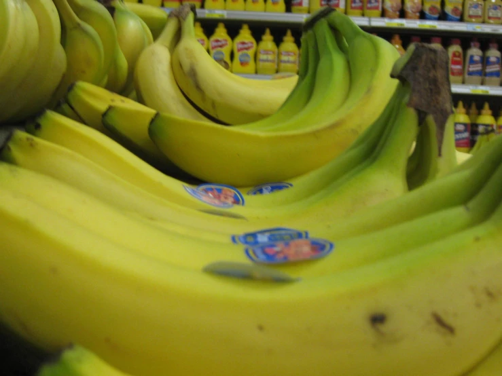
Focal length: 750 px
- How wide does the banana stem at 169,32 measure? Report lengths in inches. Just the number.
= 0.6
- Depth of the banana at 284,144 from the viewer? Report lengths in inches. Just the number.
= 22.0
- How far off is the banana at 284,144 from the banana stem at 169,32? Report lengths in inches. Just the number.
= 9.0
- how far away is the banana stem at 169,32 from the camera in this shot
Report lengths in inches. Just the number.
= 28.6
